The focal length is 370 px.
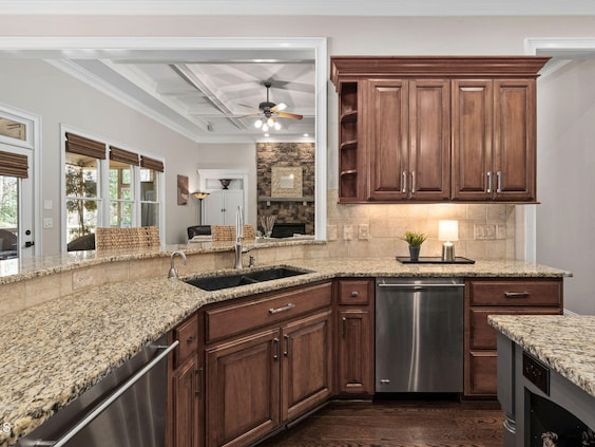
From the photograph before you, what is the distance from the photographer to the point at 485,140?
2.77 m

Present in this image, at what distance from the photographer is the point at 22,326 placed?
1259 mm

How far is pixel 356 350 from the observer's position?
8.16 feet

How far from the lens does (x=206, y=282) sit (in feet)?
7.54

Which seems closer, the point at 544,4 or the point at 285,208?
the point at 544,4

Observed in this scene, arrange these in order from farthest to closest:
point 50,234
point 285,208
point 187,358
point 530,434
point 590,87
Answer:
1. point 285,208
2. point 50,234
3. point 590,87
4. point 187,358
5. point 530,434

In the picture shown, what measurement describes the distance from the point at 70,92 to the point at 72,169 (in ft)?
3.08

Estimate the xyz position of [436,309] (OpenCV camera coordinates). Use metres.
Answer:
(0.93, 0.57, 2.46)

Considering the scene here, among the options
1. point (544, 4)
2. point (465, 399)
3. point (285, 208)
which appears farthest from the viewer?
point (285, 208)

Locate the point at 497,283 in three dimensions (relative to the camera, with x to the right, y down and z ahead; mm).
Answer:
(1347, 405, 2457)

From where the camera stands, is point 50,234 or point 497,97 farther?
point 50,234

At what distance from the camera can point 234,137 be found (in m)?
8.72

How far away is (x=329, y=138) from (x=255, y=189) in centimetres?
581

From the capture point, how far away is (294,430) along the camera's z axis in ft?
7.40

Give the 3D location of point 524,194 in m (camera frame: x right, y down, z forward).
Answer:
(1.73, -0.22, 2.76)

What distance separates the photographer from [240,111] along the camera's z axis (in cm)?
710

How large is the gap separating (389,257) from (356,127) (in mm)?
1125

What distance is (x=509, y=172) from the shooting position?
9.07 ft

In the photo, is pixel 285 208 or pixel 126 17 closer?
pixel 126 17

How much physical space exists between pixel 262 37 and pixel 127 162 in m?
3.65

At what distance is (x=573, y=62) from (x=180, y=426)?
15.8 ft

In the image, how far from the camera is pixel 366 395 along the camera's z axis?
8.29 feet

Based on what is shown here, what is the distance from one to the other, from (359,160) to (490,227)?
130 cm
